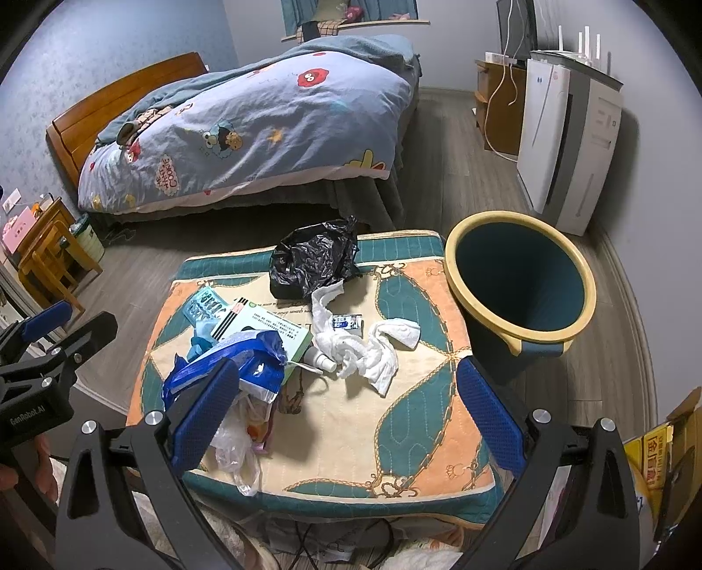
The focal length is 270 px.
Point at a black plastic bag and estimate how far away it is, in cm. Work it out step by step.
Location: (318, 254)
Edge pixels: (269, 272), (357, 251)
Span in the image = √((357 - 269)² + (272 - 251)²) = 90 px
Real span ≈ 13.3 cm
Depth = focal length · real span / span in the image = 270 · 13.3 / 90 = 39.9 cm
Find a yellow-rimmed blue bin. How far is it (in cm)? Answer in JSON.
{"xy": [522, 283], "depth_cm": 46.6}
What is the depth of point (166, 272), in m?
0.866
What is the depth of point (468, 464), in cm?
21.4
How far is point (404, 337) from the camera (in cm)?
31.6
